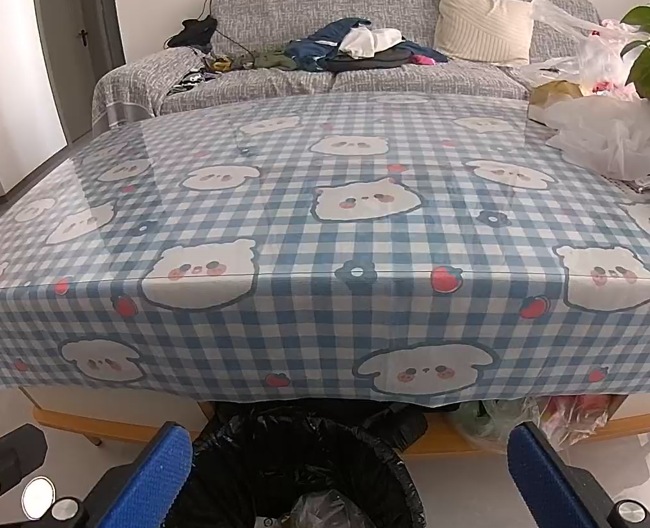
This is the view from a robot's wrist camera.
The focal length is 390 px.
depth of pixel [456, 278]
0.277m.
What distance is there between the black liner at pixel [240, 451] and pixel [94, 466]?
0.483m.
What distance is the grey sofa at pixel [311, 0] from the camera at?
1.559m.
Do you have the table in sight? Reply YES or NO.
YES.
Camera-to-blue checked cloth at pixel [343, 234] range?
0.330m.
